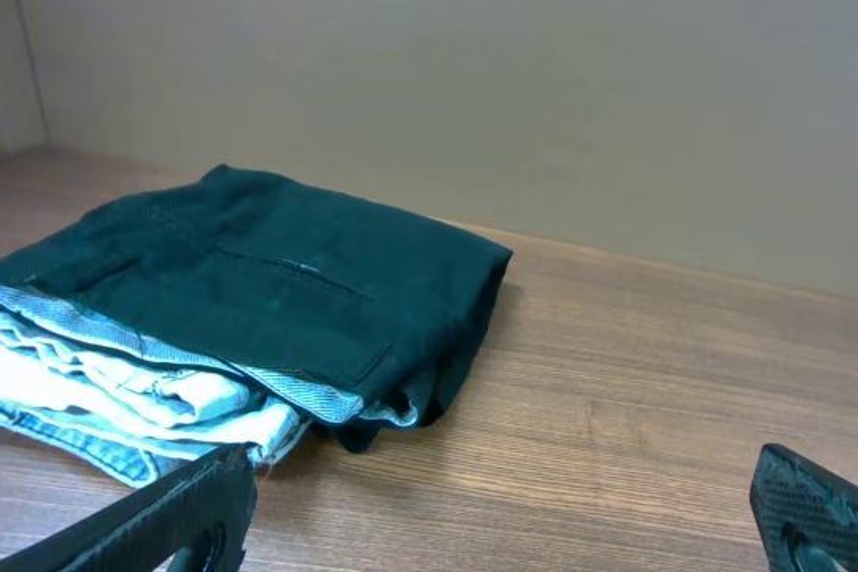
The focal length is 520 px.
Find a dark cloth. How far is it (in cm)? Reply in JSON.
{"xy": [286, 277], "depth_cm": 32.9}
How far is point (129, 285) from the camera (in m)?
0.294
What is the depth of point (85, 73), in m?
0.564
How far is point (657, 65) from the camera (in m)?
0.526
